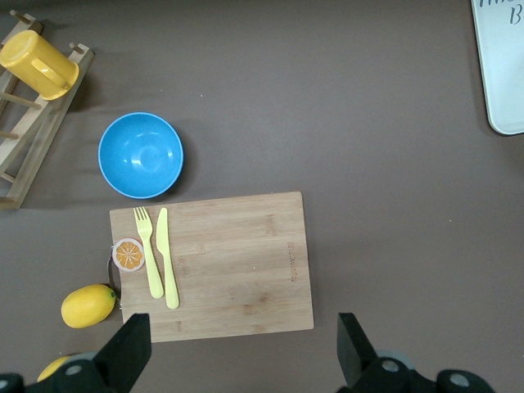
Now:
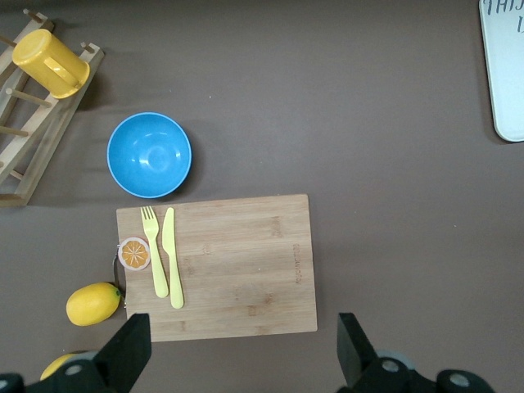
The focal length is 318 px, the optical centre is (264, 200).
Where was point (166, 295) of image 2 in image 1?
[161, 295]
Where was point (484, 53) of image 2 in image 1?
[476, 46]
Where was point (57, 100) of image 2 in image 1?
[47, 101]
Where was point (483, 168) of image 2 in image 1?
[478, 162]
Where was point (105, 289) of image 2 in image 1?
[100, 291]
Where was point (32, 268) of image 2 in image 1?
[26, 272]
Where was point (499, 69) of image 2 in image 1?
[492, 61]
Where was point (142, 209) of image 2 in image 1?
[136, 209]
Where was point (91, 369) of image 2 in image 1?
on the gripper
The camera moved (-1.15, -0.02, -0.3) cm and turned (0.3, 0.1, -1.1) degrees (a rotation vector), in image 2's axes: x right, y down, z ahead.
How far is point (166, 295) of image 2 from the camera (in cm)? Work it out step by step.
In image 1: (161, 295)
Lens distortion: small
With the camera's turn undone = (161, 295) rotated by (-0.3, -0.1, 1.1) degrees = (158, 295)
Disparity in x = 158 - 166 = -8 px, too small to triangulate
Depth ≈ 54.1 cm
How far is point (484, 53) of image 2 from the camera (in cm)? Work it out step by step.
In image 1: (476, 46)
Lens distortion: small
With the camera's turn undone = (476, 46) rotated by (-0.3, -0.1, 1.1) degrees = (478, 52)
Disparity in x = 478 - 484 = -6 px, too small to triangulate
Depth ≈ 53.3 cm
